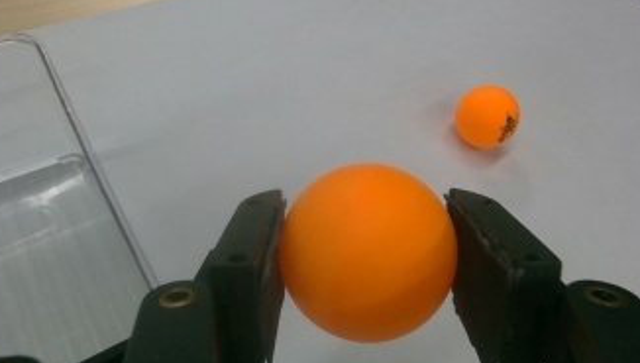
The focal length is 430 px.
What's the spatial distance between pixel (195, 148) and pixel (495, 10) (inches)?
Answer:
The straight-line distance between pixel (195, 148) and pixel (495, 10) is 11.8 inches.
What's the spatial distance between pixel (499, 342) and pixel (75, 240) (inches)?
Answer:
The straight-line distance between pixel (499, 342) and pixel (75, 240) is 8.0 inches.
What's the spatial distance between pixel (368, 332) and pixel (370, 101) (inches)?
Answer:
The straight-line distance between pixel (368, 332) and pixel (370, 101) is 9.3 inches.
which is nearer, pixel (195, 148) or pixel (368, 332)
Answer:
Checking pixel (195, 148) against pixel (368, 332), the one with less depth is pixel (368, 332).
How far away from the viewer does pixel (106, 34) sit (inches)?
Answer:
Judging by eye, pixel (106, 34) is 11.4 inches from the camera.
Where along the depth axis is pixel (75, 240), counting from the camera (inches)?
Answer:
Pixel (75, 240) appears at a camera distance of 8.2 inches.
